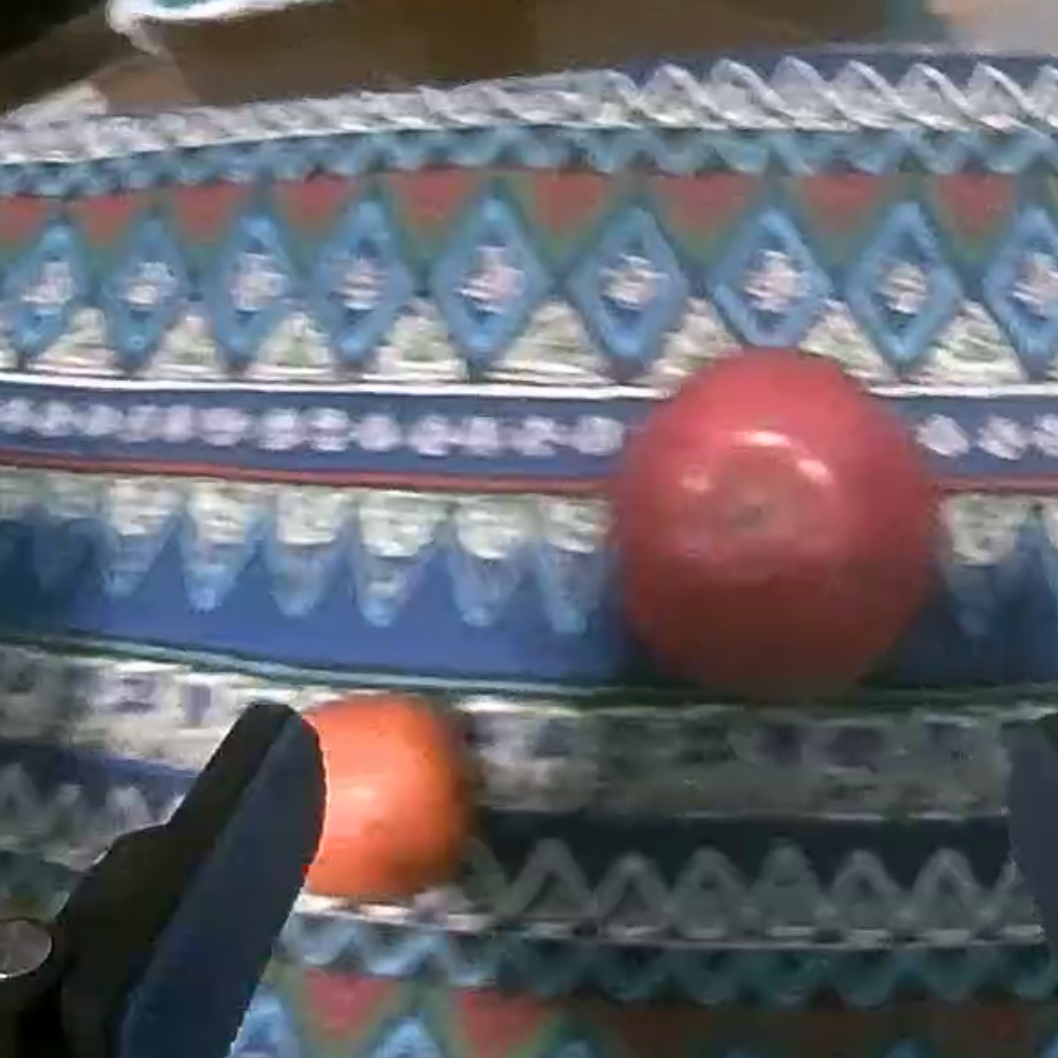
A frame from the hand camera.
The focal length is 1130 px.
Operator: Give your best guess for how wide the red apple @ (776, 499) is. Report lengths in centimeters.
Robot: 6.4 centimetres.
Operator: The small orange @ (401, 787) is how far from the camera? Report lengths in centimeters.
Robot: 21.0 centimetres.
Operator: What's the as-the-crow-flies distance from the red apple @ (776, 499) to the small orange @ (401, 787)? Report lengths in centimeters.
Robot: 9.3 centimetres.
